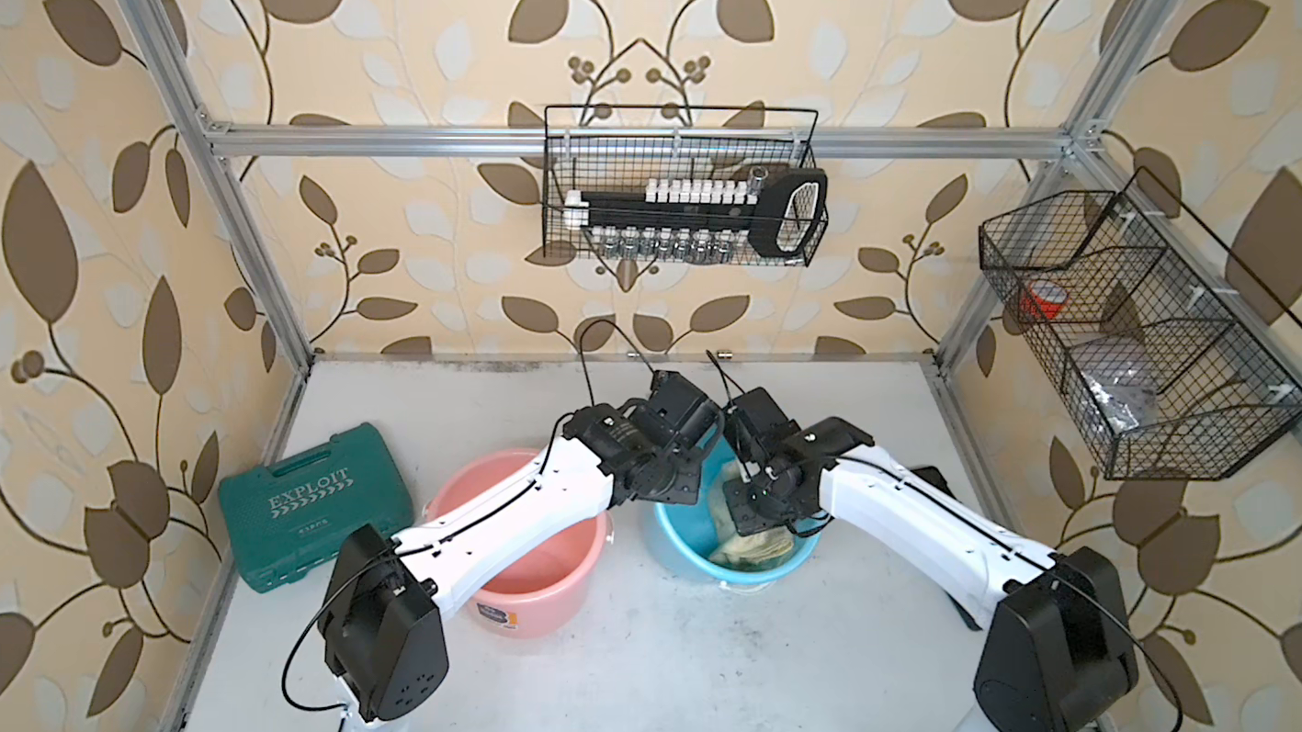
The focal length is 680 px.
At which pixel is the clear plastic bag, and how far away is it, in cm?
(1126, 392), 73.8 cm
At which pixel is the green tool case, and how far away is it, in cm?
(287, 518), 96.2 cm
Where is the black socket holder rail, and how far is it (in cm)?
(707, 219), 87.1 cm
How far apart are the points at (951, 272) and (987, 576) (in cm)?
80.5
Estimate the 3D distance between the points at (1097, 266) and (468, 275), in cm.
89.1
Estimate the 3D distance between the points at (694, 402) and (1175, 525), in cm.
63.6
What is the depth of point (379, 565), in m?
0.511
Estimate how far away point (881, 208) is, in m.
1.033
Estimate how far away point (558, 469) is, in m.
0.551
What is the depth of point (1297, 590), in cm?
65.3
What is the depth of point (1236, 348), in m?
0.678
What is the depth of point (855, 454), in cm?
60.3
